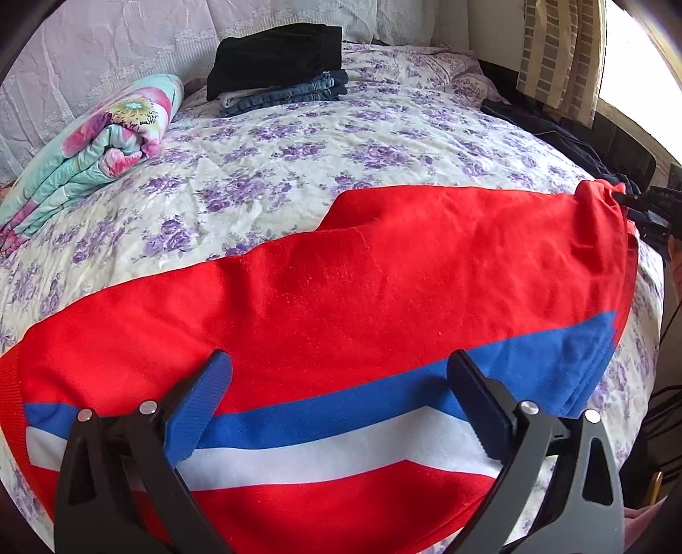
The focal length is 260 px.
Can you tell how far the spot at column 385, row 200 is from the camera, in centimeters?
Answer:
16.5
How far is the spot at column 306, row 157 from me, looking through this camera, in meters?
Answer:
0.263
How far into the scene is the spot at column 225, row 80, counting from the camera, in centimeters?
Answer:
39.0
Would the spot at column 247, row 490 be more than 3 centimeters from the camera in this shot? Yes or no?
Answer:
Yes
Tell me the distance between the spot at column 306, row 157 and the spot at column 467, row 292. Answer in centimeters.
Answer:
21.8
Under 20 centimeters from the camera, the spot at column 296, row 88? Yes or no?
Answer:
No
